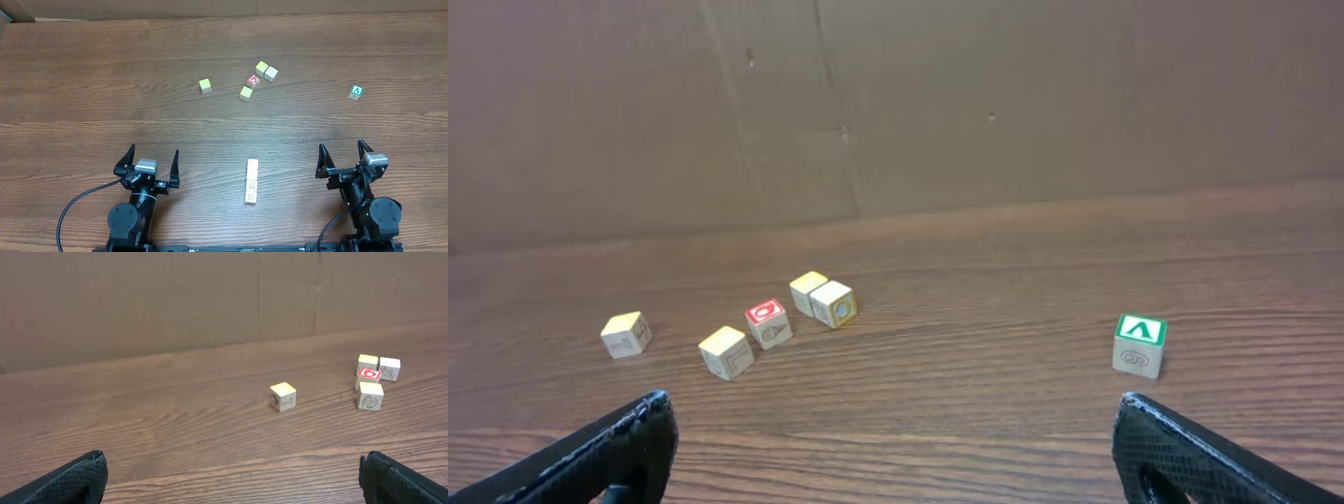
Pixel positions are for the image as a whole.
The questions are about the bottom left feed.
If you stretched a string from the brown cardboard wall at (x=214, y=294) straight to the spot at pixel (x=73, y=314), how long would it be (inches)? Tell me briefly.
roughly 12.9 in

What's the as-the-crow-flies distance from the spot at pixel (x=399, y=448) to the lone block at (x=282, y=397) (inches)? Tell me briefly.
Just about 6.3 in.

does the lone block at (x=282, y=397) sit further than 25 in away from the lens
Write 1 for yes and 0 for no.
0

